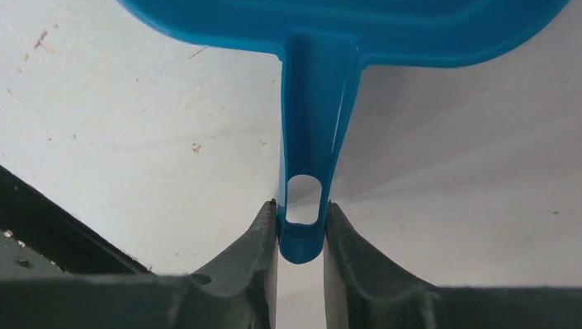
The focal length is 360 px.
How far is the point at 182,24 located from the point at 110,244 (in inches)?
4.98

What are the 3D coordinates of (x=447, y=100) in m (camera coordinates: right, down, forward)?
(0.056, -0.023, 0.125)

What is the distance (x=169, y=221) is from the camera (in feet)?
0.536

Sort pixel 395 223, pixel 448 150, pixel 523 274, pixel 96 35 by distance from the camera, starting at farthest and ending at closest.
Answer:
pixel 523 274 → pixel 395 223 → pixel 448 150 → pixel 96 35

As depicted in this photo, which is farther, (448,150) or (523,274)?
(523,274)

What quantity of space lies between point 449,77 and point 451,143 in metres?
0.028

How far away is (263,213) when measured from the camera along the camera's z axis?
12.7 centimetres

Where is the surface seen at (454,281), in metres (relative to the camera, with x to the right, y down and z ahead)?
(0.090, 0.065, 0.191)

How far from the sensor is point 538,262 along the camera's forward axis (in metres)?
0.181

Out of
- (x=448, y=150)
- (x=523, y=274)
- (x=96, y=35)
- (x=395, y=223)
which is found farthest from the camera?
(x=523, y=274)

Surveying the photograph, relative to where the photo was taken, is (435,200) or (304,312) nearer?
(435,200)

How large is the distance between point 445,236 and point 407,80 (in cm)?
8.7

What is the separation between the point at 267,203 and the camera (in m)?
0.140

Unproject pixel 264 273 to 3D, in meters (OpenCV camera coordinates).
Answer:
(-0.006, 0.025, 0.082)

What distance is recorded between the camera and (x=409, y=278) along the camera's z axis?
0.074m

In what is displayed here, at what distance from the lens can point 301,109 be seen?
0.355 ft

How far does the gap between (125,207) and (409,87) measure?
128mm

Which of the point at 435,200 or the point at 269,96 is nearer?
the point at 269,96

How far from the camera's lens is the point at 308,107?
0.355ft

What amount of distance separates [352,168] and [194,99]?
0.217 feet

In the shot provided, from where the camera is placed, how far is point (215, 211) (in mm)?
159

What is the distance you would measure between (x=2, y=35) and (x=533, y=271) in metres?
0.253

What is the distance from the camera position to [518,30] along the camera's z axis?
0.093m
